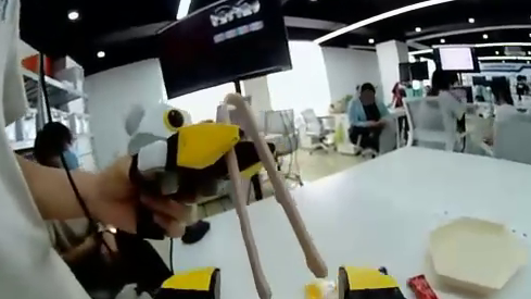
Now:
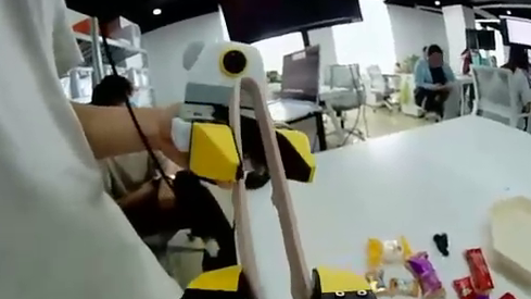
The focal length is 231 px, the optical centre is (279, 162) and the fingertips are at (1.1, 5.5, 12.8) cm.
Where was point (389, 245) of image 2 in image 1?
[328, 286]
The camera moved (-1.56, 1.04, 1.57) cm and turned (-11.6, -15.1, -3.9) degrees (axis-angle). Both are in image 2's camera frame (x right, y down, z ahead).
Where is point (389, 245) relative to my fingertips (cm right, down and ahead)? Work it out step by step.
Match in image 1: (328, 286)
Lens distortion: too large to triangulate
Estimated depth ≈ 30.0 cm
Right of the camera ≈ 16.3 cm
Down from the camera ≈ 12.4 cm
Offset = (right, down, depth) − fingertips = (16.3, 12.4, 30.0) − (1.1, 5.5, 12.8) = (15.2, 6.9, 17.2) cm
Is that point where the fingertips would close? no
